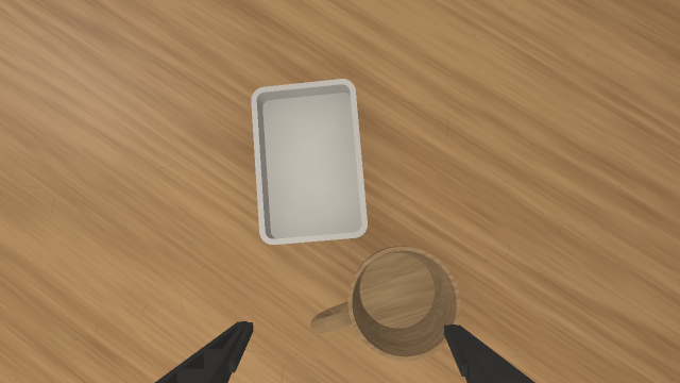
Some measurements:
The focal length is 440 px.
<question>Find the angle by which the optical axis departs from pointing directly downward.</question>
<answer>7°.</answer>
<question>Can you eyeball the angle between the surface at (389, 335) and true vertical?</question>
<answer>5°.</answer>
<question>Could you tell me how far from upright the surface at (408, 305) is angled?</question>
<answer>90°.</answer>
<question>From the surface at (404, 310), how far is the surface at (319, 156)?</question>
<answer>139 mm.</answer>
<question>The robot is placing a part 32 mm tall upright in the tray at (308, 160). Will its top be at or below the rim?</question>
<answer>No.</answer>
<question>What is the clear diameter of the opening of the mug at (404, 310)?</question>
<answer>66 mm.</answer>
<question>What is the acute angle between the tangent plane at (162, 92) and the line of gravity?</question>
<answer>90°.</answer>
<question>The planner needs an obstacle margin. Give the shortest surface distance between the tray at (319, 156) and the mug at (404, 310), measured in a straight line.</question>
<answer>16 mm.</answer>
